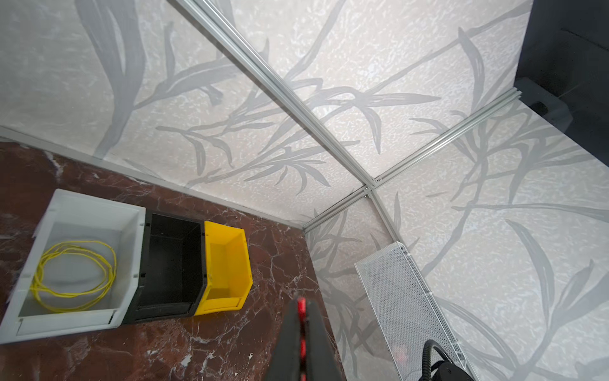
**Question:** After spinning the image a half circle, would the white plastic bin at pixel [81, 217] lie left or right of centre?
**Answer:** Right.

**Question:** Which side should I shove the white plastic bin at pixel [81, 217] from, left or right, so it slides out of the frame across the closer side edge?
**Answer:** Right.

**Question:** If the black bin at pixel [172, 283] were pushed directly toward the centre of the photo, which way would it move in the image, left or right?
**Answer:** Right.

